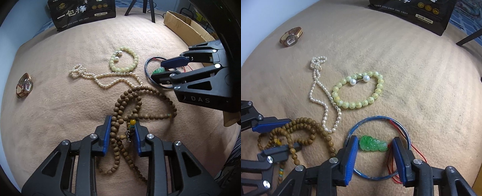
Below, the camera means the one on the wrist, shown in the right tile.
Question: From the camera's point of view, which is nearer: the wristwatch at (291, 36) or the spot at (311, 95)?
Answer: Closer: the spot at (311, 95)

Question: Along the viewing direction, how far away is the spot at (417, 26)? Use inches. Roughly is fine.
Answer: The camera is 9 inches from the spot at (417, 26).

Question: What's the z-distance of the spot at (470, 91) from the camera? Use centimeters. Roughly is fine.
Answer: 13 centimeters.

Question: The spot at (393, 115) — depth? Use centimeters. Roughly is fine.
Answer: It's about 13 centimeters away.

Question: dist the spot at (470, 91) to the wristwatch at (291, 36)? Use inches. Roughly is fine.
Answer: Just about 15 inches.

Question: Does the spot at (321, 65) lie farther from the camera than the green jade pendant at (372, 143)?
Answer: yes

